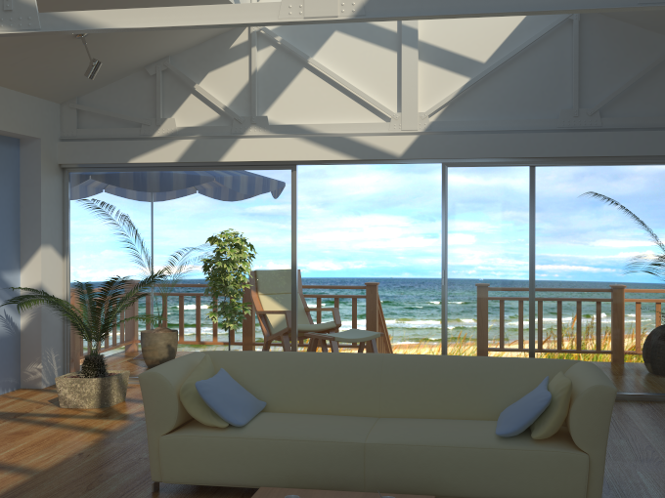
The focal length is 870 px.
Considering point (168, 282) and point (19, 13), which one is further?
point (168, 282)

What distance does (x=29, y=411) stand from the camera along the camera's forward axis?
21.9 ft

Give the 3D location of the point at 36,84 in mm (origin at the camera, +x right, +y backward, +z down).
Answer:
(-2463, -7227, -1373)

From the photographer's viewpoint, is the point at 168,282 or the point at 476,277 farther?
the point at 168,282

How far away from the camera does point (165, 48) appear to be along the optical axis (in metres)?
7.52

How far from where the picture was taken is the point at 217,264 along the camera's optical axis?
6.84 metres

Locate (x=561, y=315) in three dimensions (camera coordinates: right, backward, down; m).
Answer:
(1.91, -7.20, 0.56)

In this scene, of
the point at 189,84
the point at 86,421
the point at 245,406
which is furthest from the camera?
the point at 189,84

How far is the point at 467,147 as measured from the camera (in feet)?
23.8

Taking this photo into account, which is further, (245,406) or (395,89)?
(395,89)

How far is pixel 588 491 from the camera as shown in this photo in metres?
4.19

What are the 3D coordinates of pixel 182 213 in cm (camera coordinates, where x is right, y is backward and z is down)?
(-135, -783, -32)

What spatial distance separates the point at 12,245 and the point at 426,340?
7.92 metres

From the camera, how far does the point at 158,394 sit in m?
4.56

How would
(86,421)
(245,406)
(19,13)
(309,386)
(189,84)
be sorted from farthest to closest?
(189,84) → (86,421) → (309,386) → (245,406) → (19,13)

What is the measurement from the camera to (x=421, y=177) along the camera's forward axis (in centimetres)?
1396

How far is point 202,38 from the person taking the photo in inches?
300

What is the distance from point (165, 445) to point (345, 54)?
416cm

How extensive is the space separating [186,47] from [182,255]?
1.86m

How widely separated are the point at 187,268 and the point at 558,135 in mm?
3436

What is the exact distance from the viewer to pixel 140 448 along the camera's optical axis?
5542 millimetres

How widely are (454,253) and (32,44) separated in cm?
372

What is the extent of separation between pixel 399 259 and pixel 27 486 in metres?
9.76
